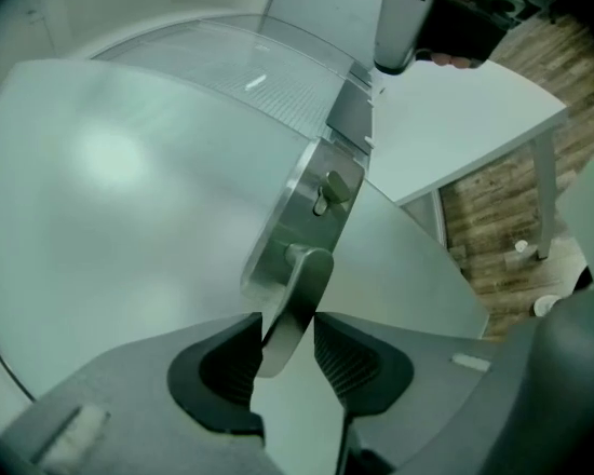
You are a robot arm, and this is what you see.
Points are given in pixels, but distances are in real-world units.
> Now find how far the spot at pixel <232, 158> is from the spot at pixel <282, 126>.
24.4 centimeters
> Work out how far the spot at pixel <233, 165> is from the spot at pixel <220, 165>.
3.4 centimeters
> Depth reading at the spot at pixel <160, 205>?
29.3 centimeters
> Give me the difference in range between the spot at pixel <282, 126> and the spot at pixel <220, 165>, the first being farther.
13.4 centimeters
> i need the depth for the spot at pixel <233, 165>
39.1 centimeters
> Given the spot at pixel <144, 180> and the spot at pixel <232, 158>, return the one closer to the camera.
the spot at pixel <144, 180>
